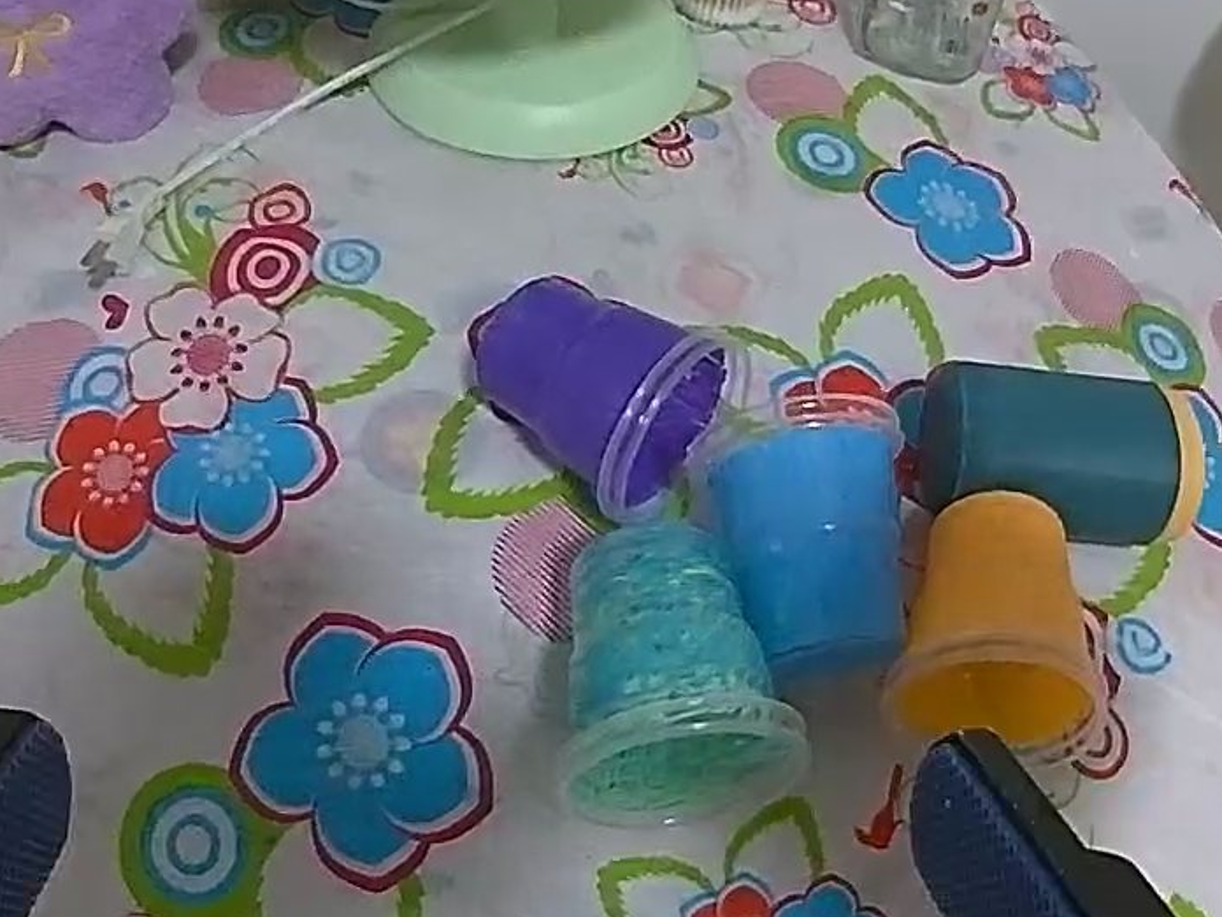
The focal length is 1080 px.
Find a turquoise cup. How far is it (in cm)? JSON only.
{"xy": [671, 663], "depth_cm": 29.8}
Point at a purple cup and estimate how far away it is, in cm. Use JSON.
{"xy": [597, 382], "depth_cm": 36.2}
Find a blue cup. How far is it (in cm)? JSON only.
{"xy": [808, 540], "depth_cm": 33.0}
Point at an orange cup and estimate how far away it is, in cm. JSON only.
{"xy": [992, 619], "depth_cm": 30.3}
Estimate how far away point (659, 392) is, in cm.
34.9
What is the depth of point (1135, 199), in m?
0.51
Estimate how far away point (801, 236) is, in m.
0.48
